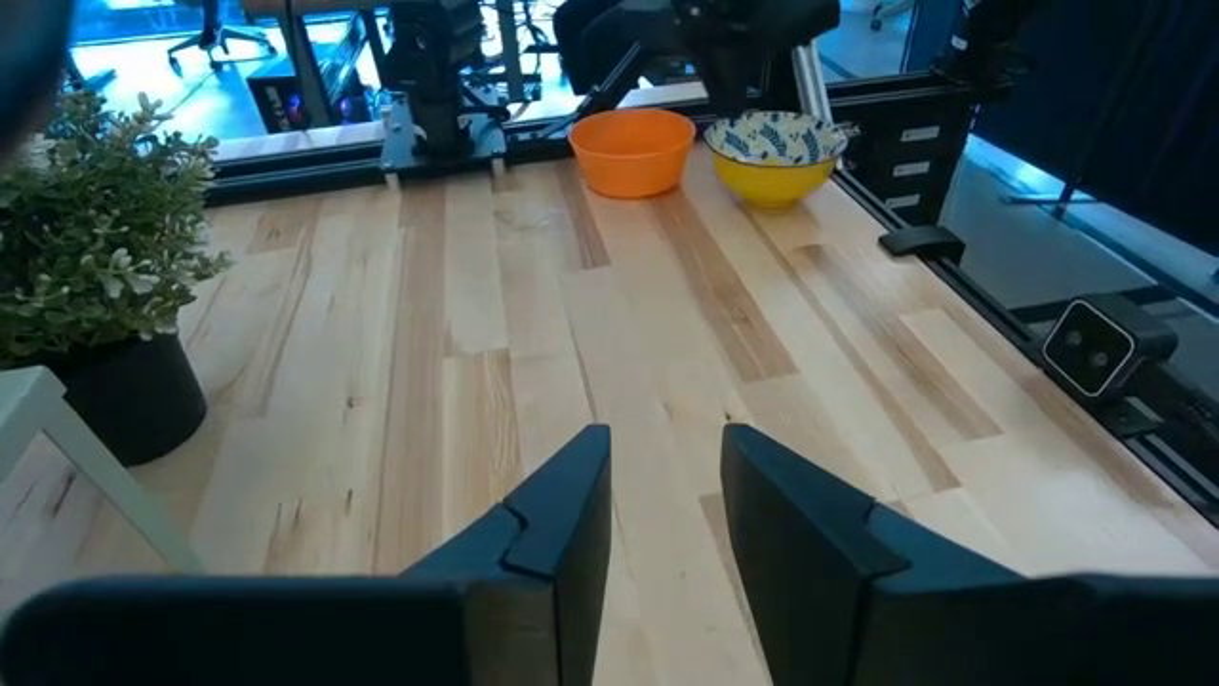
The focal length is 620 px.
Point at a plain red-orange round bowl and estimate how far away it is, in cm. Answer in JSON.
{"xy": [606, 134], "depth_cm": 62.8}
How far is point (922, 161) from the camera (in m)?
0.735
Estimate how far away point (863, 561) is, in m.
0.061
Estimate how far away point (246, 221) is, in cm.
58.2
